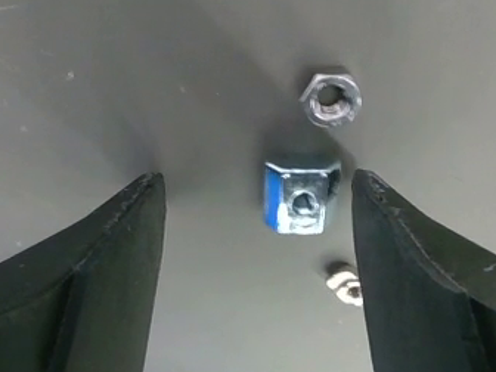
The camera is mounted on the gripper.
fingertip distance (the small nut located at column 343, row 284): 4.3 cm
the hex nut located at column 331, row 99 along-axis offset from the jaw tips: 1.3 cm
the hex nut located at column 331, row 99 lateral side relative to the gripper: right
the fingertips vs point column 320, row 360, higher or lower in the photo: higher
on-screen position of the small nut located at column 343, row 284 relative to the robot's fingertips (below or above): below
